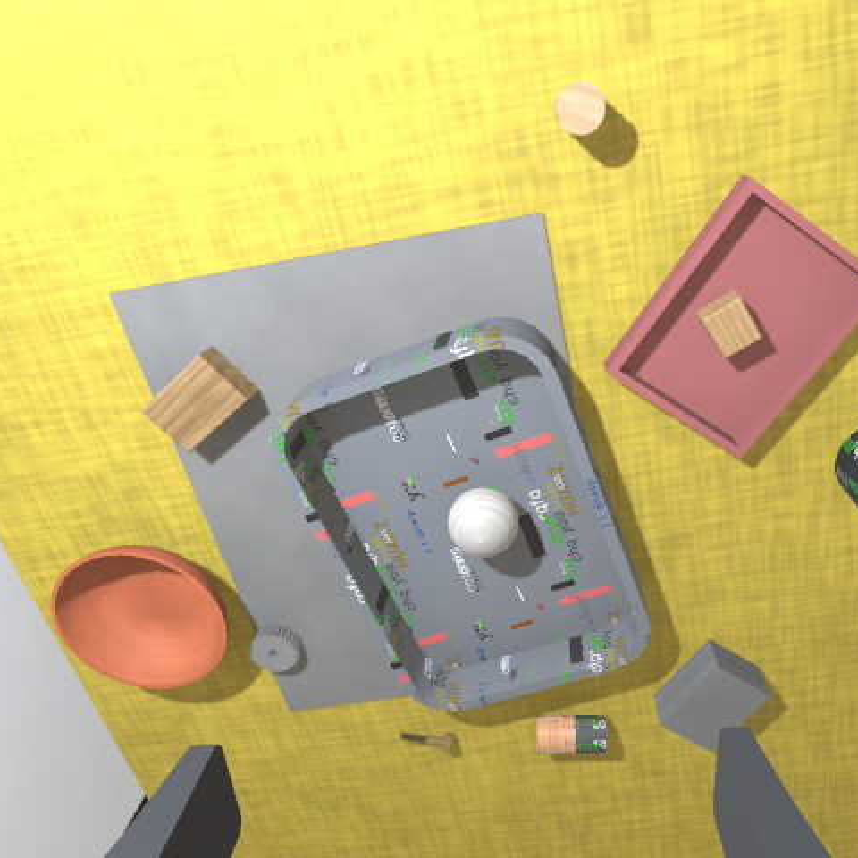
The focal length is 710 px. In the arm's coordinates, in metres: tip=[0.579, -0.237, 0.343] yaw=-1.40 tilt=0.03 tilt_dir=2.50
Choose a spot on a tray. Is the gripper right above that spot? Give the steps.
Tray: at (782, 299)
Going straight down, the gripper lands at: (523, 275)
Error right in the image: about 0.145 m
Error up in the image: about -0.017 m
Image right, in the arm's axes = (cos(yaw), sin(yaw)) = (cos(-1.40), sin(-1.40)) = (0.170, -0.985)
Image up, in the arm's axes = (-sin(yaw), cos(yaw)) = (0.985, 0.170)
Move = error right * image right + error up * image up = 0.145 * (0.170, -0.985) + (-0.017) * (0.985, 0.170) = (0.008, -0.146) m
Goal = tip + move = (0.579, -0.237) + (0.008, -0.146) = (0.587, -0.383) m
Length of the move = sqrt(0.008^2 + (-0.146)^2) = 0.146 m
Lined up (within 0.02 m)? 0.146 >= 0.02, so no
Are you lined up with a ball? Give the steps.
Ball: at (483, 522)
Going straight down, the gripper lands at: (523, 275)
Error right in the image: about -0.027 m
Error up in the image: about -0.133 m
Image right, in the arm's axes = (cos(yaw), sin(yaw)) = (cos(-1.40), sin(-1.40)) = (0.170, -0.985)
Image up, in the arm's axes = (-sin(yaw), cos(yaw)) = (0.985, 0.170)
Move = error right * image right + error up * image up = -0.027 * (0.170, -0.985) + (-0.133) * (0.985, 0.170) = (-0.136, 0.004) m
Goal = tip + move = (0.579, -0.237) + (-0.136, 0.004) = (0.443, -0.233) m
Length of the move = sqrt((-0.136)^2 + 0.004^2) = 0.136 m
Lined up (within 0.02 m)? 0.136 >= 0.02, so no
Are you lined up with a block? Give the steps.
Block: at (730, 324)
Going straight down, the gripper lands at: (523, 275)
Error right in the image: about 0.112 m
Error up in the image: about -0.025 m
Image right, in the arm's axes = (cos(yaw), sin(yaw)) = (cos(-1.40), sin(-1.40)) = (0.170, -0.985)
Image up, in the arm's axes = (-sin(yaw), cos(yaw)) = (0.985, 0.170)
Move = error right * image right + error up * image up = 0.112 * (0.170, -0.985) + (-0.025) * (0.985, 0.170) = (-0.006, -0.115) m
Goal = tip + move = (0.579, -0.237) + (-0.006, -0.115) = (0.573, -0.352) m
Length of the move = sqrt((-0.006)^2 + (-0.115)^2) = 0.115 m
Lined up (within 0.02 m)? 0.115 >= 0.02, so no
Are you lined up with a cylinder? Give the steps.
Cylinder: at (580, 108)
Going straight down, the gripper lands at: (523, 275)
Error right in the image: about 0.030 m
Error up in the image: about 0.085 m
Image right, in the arm's axes = (cos(yaw), sin(yaw)) = (cos(-1.40), sin(-1.40)) = (0.170, -0.985)
Image up, in the arm's axes = (-sin(yaw), cos(yaw)) = (0.985, 0.170)
Move = error right * image right + error up * image up = 0.030 * (0.170, -0.985) + 0.085 * (0.985, 0.170) = (0.089, -0.015) m
Goal = tip + move = (0.579, -0.237) + (0.089, -0.015) = (0.668, -0.252) m
Length of the move = sqrt(0.089^2 + (-0.015)^2) = 0.090 m
Lined up (within 0.02 m)? 0.090 >= 0.02, so no
